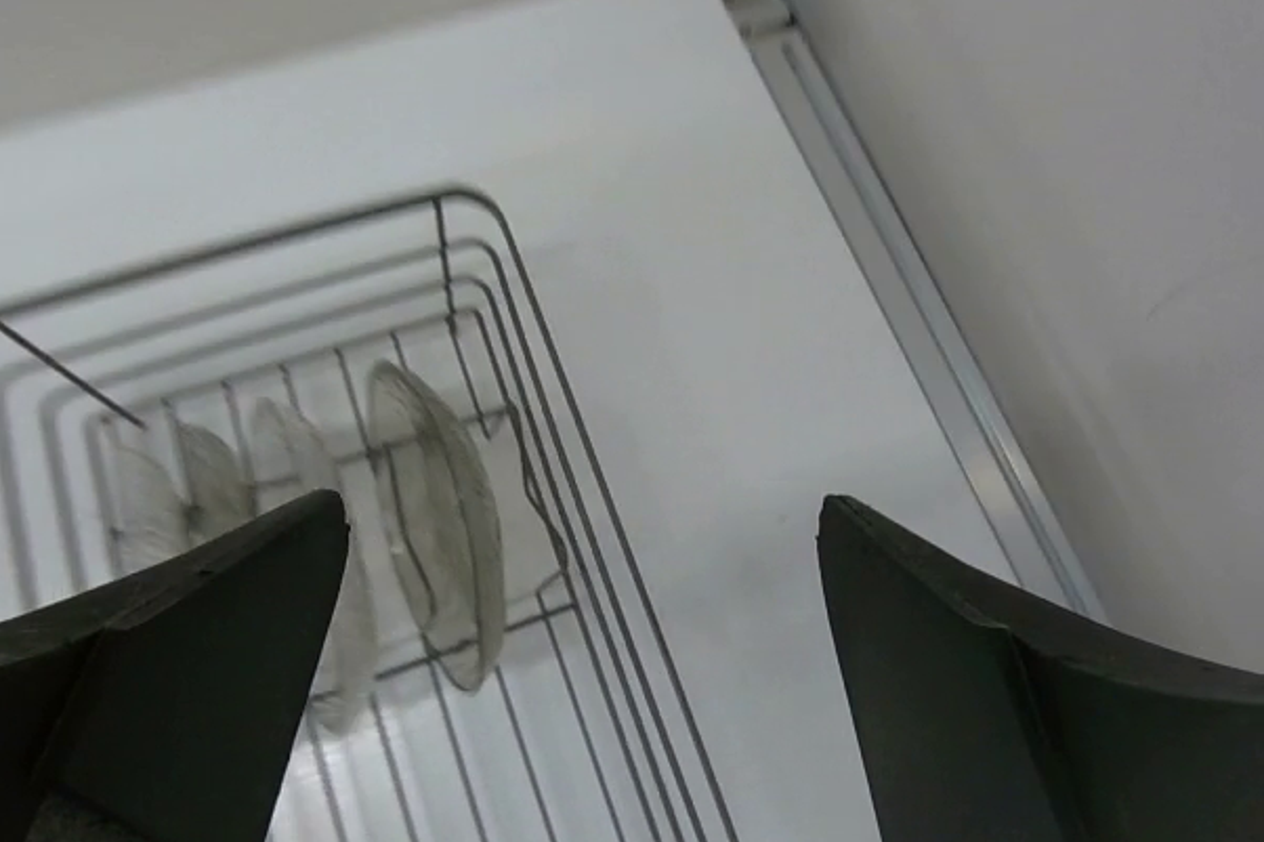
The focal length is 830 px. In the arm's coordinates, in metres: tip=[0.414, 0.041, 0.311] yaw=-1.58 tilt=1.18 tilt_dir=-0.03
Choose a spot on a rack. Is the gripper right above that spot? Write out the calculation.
Rack: at (557, 790)
Going straight down, the gripper lands at: (565, 617)
Offset right in the picture ~ -0.002 m
Offset up in the picture ~ -0.084 m
Picture right, in the arm's axes = (cos(yaw), sin(yaw)) = (cos(-1.58), sin(-1.58)) = (-0.009, -1.000)
Picture up, in the arm's axes = (-sin(yaw), cos(yaw)) = (1.000, -0.009)
Move = offset right * picture right + offset up * picture up = -0.002 * (-0.009, -1.000) + (-0.084) * (1.000, -0.009) = (-0.084, 0.003) m
New position = tip + move = (0.414, 0.041) + (-0.084, 0.003) = (0.330, 0.044) m
Distance to move = sqrt((-0.084)**2 + 0.003**2) = 0.084 m
Lined up (within 0.02 m)? 0.084 >= 0.02, so no
